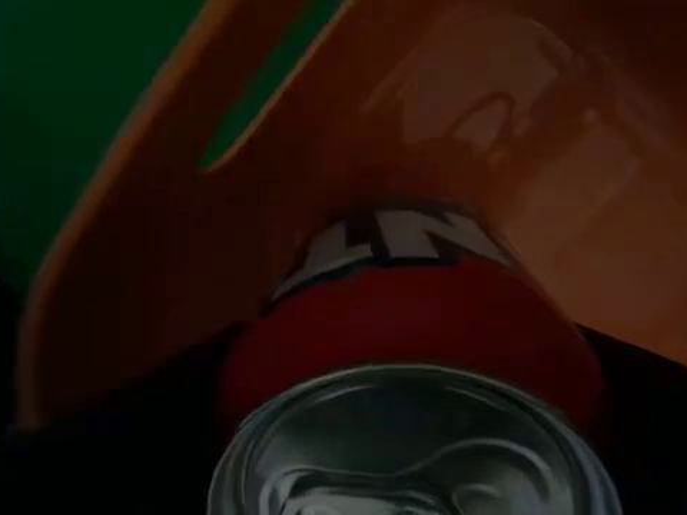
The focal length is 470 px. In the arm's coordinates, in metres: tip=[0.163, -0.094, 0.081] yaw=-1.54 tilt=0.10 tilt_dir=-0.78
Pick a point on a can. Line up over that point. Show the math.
Can: at (388, 438)
Where the gripper would land: (395, 342)
Gap right in the image ≈ -0.007 m
Gap up in the image ≈ 0.003 m
Image right, in the arm's axes = (cos(yaw), sin(yaw)) = (cos(-1.54), sin(-1.54)) = (0.031, -1.000)
Image up, in the arm's axes = (-sin(yaw), cos(yaw)) = (1.000, 0.031)
Move = gap right × image right + gap up × image up = -0.007 × (0.031, -1.000) + 0.003 × (1.000, 0.031) = (0.003, 0.007) m
Goal = tip + move = (0.163, -0.094) + (0.003, 0.007) = (0.166, -0.087) m
Distance to move = √(0.003² + 0.007²) = 0.008 m
Lined up before the move (within 0.02 m)? 0.008 < 0.02, so yes
